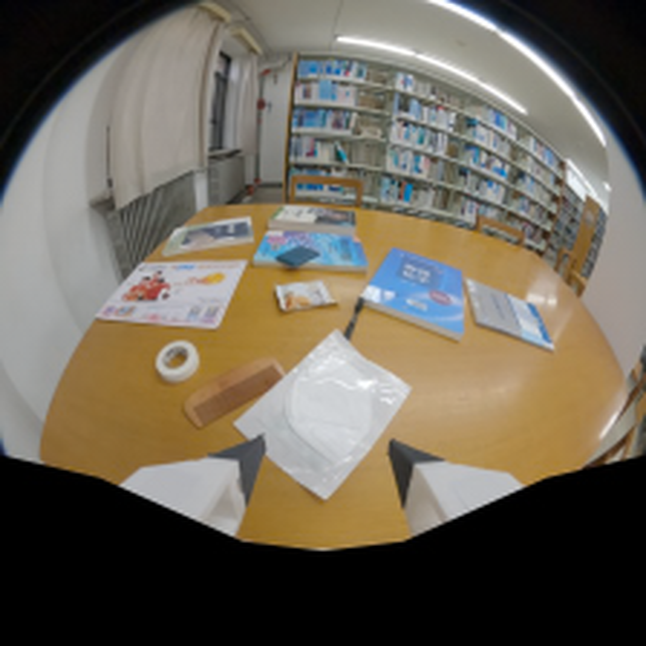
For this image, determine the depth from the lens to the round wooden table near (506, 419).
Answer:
The round wooden table near (506, 419) sits about 285 mm away.
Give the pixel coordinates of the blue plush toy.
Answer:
This photo doesn't show any blue plush toy.
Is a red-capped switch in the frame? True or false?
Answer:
false
